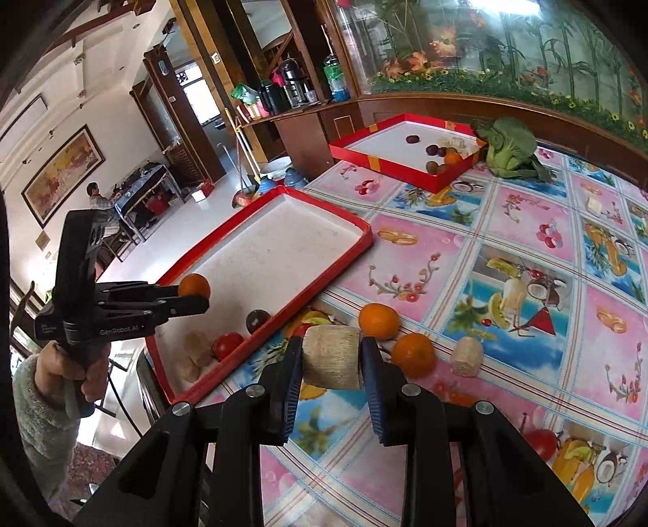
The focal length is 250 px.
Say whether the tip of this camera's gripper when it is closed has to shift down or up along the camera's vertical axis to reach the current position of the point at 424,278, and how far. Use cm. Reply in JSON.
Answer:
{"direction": "up", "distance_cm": 3.7}

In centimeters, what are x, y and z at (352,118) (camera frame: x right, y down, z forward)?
(13.1, -95.5, 126.4)

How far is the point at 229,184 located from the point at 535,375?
3.460 metres

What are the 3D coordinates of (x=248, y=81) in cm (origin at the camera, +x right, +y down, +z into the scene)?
(-67.4, -161.2, 147.9)

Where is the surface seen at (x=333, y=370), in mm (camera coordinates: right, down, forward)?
(1, 41, 105)

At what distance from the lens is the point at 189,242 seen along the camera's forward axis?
2208 millimetres

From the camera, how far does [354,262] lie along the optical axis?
0.946 ft

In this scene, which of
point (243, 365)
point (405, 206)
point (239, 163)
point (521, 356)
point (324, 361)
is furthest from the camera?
point (239, 163)

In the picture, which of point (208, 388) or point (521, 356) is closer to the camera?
point (521, 356)

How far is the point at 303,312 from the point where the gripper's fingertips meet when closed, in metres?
0.135

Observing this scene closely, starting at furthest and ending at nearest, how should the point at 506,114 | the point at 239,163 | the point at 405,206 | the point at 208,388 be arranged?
the point at 239,163 > the point at 506,114 > the point at 405,206 > the point at 208,388

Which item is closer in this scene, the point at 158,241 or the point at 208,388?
the point at 208,388

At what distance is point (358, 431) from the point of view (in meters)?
0.168

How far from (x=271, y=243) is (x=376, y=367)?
11.06 inches

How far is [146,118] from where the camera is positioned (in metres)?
2.782

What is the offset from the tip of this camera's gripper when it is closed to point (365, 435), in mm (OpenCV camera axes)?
(26, 84, 34)

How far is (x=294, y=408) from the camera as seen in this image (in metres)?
0.081

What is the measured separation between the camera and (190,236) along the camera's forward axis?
2284 mm

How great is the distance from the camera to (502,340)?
17.6 cm

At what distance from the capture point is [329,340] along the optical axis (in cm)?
11.2

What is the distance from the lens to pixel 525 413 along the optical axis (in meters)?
0.129

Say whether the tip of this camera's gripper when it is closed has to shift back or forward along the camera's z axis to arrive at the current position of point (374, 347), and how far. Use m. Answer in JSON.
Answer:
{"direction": "back", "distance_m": 0.022}

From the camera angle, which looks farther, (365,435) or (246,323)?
(246,323)

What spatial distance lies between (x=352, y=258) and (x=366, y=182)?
192mm

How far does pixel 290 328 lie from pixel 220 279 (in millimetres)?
140

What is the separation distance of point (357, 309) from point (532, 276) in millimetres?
194

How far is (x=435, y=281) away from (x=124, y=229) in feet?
12.927
